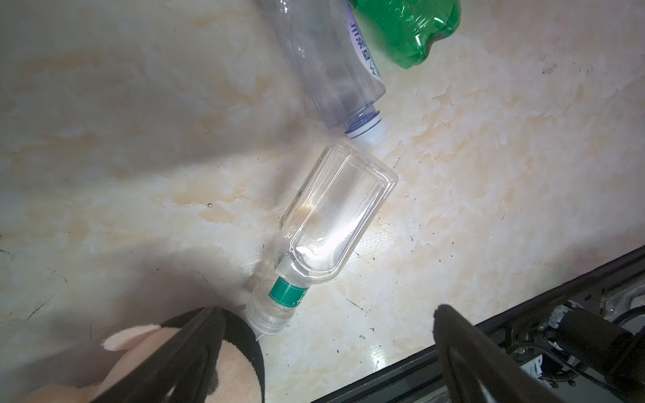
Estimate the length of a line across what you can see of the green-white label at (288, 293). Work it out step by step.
Actual size ≈ 2.6 cm
Edges: (272, 287), (301, 299)
Size in pixels = √((301 − 272)² + (299 − 287)²) = 31 px
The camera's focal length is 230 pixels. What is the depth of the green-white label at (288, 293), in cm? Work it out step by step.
Distance = focal length × actual size ÷ size in pixels = 230 × 2.6 ÷ 31 = 19.3 cm
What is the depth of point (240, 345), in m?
0.17
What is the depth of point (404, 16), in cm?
17.0
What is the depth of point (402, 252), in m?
0.26
